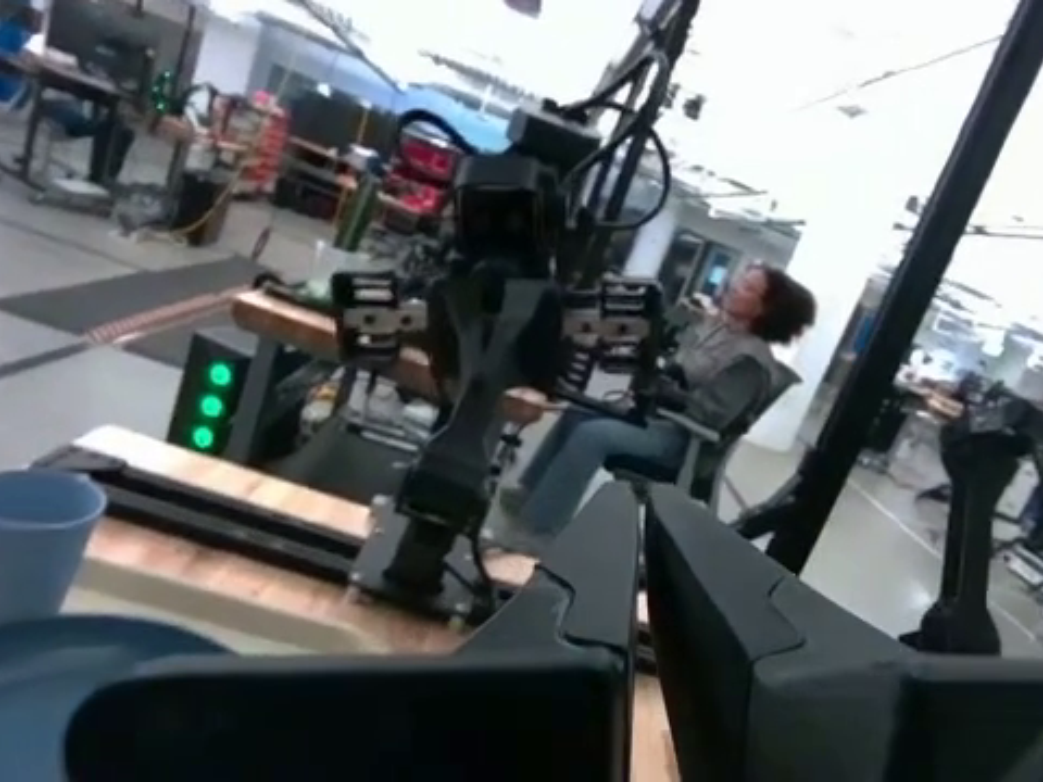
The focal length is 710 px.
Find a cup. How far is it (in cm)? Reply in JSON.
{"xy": [29, 509], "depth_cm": 49.6}
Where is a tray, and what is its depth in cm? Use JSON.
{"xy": [116, 589], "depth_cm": 57.8}
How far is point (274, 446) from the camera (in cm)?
218.8
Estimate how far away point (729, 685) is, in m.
0.06
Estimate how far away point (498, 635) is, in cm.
6.3
